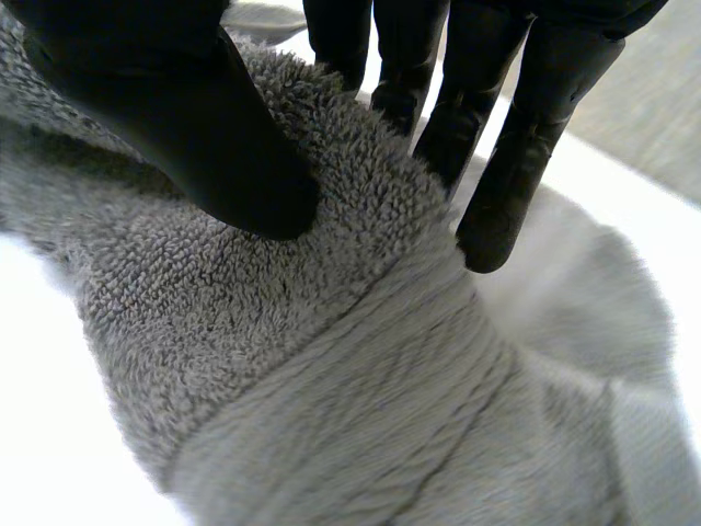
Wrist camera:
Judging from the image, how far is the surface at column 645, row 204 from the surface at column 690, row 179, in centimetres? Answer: About 10.8 cm
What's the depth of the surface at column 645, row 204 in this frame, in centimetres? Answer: About 47.0 cm
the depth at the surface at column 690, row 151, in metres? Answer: About 0.516 m
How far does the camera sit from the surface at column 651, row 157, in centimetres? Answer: About 55.0 cm
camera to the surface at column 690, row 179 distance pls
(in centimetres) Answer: About 51.9 cm
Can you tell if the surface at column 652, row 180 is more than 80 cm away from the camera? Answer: Nope
